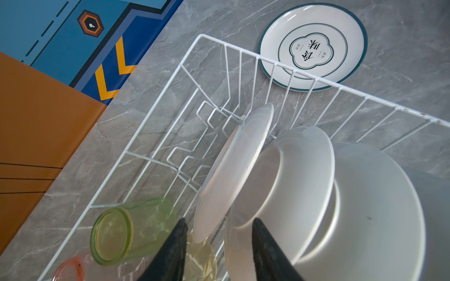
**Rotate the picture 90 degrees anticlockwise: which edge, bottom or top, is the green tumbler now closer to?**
bottom

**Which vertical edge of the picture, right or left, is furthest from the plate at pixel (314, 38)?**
left

